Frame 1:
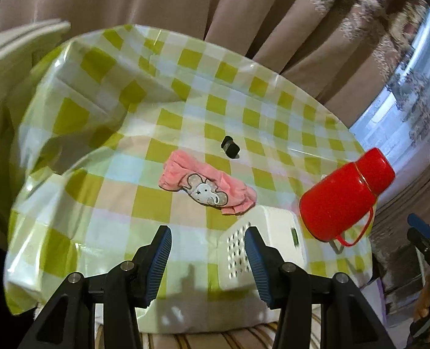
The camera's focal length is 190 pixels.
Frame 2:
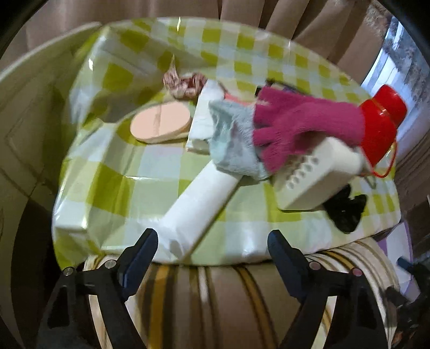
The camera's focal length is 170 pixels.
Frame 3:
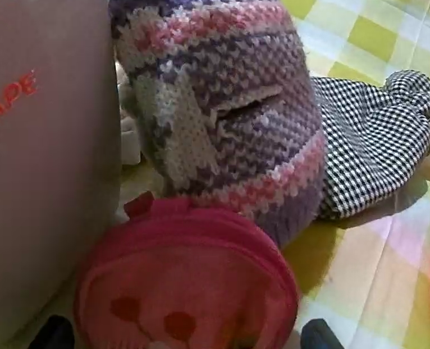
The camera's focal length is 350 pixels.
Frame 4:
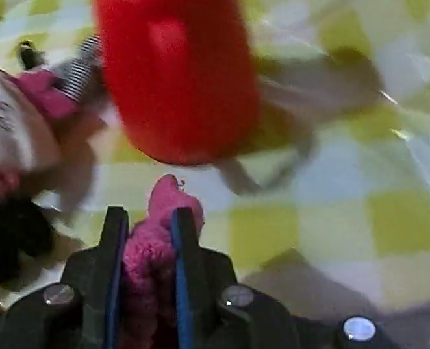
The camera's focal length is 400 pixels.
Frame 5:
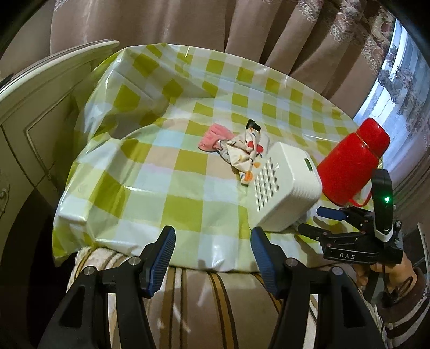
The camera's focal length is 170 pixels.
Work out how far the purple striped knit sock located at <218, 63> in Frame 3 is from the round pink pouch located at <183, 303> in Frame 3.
2.7 inches
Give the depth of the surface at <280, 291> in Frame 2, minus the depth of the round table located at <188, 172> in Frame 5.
-6.2 inches
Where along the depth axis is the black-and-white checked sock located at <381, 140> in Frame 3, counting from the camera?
7.9 inches
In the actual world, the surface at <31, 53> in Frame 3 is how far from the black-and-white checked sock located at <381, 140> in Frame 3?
7.8 inches
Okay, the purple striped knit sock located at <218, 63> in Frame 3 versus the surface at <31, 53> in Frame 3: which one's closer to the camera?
the surface at <31, 53> in Frame 3
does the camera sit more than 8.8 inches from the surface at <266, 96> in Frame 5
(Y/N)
Y
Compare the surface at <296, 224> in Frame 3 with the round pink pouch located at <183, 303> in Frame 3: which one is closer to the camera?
the round pink pouch located at <183, 303> in Frame 3
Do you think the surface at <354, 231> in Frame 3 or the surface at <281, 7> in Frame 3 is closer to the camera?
the surface at <281, 7> in Frame 3
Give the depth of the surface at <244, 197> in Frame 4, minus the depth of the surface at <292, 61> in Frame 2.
-3.3 inches
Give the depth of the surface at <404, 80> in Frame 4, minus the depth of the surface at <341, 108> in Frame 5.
-6.9 inches
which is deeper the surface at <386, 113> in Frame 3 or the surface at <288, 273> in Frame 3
the surface at <386, 113> in Frame 3
